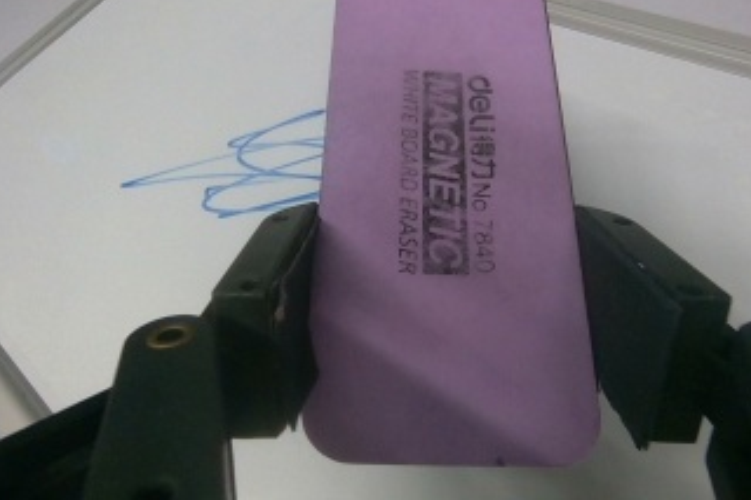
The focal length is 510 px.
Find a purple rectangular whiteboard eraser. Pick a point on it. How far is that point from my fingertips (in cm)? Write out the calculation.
Where the fingertips would meet: pixel (433, 247), depth ≈ 11.2 cm
Purple rectangular whiteboard eraser: pixel (454, 386), depth ≈ 8.4 cm
Ahead = object depth - fingertip depth = 8.4 - 11.2 = -2.8 cm
Right of the fingertips ≈ 0.1 cm
Down from the fingertips ≈ 2.1 cm
Straight-line distance = √(ahead² + right² + down²) = √((-2.8)² + 0.1² + 2.1²) = 3.5 cm
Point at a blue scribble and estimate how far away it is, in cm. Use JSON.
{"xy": [261, 177], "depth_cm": 20.7}
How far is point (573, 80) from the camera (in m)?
0.194
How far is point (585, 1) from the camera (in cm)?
21.2
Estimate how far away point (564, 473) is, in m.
0.133
